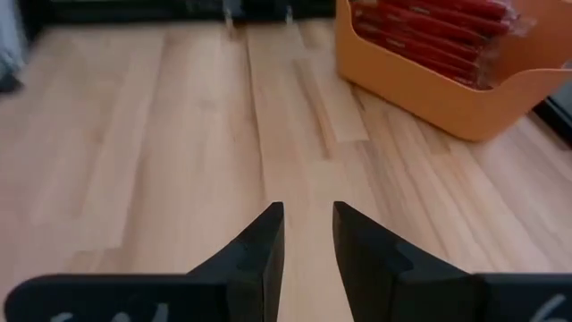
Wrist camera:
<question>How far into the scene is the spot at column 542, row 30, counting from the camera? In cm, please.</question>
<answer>36 cm</answer>
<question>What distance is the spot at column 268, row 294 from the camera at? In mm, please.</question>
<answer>63 mm</answer>
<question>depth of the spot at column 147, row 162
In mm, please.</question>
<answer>325 mm</answer>
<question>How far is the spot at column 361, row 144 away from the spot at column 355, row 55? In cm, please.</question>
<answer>12 cm</answer>
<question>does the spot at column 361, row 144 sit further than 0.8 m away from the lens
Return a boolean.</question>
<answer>false</answer>
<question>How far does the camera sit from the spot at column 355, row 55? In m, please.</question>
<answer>0.38 m</answer>
